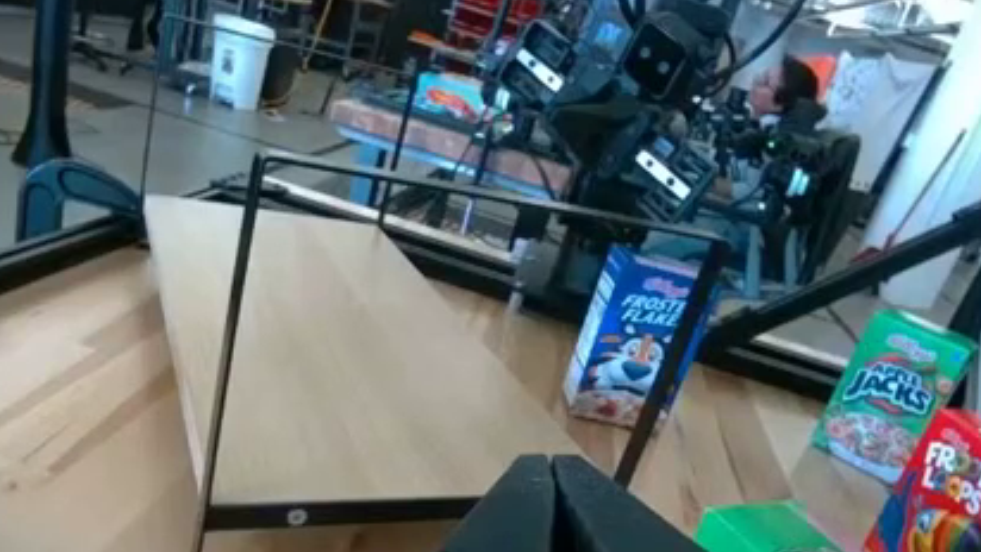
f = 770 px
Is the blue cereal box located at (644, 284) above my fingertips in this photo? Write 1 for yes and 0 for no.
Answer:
1.
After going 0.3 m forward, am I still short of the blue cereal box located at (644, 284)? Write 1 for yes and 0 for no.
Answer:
1
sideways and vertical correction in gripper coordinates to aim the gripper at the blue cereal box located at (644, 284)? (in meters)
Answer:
0.095 m to the right / 0.077 m down.
